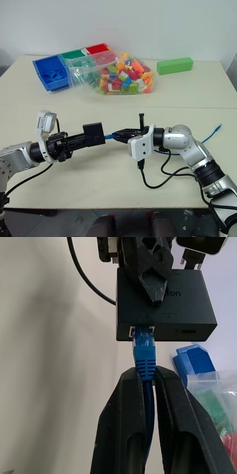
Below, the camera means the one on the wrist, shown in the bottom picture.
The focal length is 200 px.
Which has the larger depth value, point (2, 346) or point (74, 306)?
point (74, 306)
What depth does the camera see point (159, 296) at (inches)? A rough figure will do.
4
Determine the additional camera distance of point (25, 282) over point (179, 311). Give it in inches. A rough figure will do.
4
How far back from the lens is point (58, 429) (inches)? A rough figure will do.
6
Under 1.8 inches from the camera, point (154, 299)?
nope
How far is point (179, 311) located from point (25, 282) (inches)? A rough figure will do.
7
